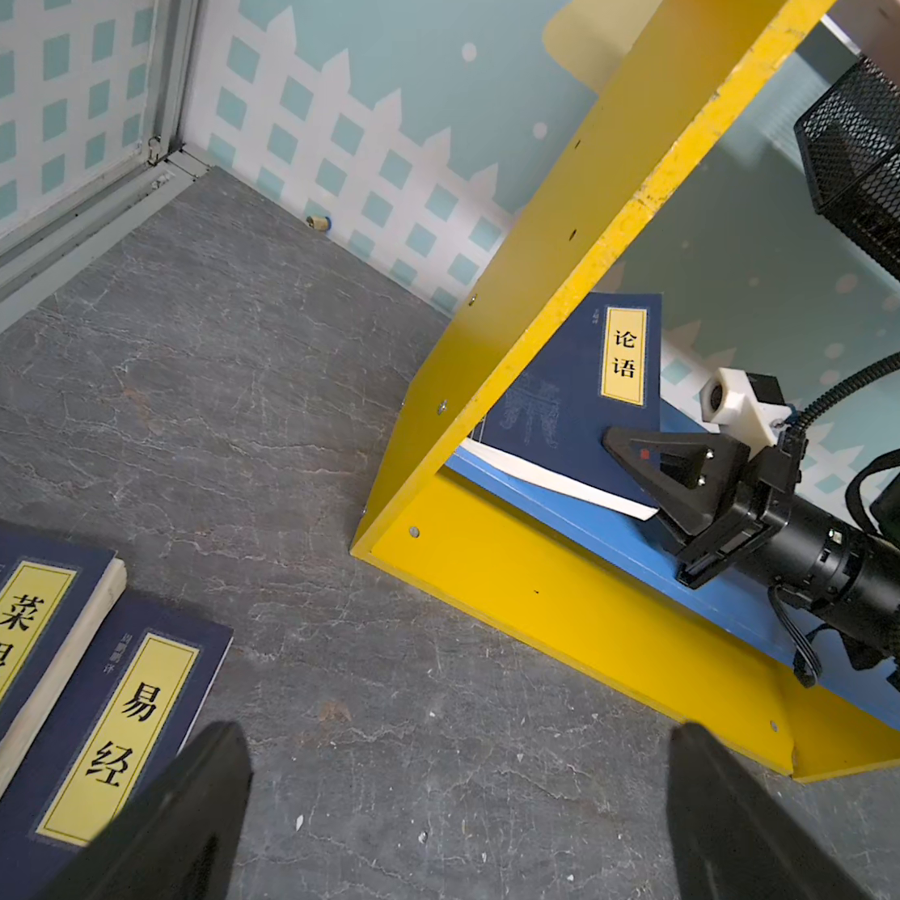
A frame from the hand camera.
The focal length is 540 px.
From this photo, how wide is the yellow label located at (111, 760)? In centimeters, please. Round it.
3 cm
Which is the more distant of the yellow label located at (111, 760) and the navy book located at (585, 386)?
the navy book
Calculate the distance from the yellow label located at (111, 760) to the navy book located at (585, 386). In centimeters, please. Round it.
34 cm
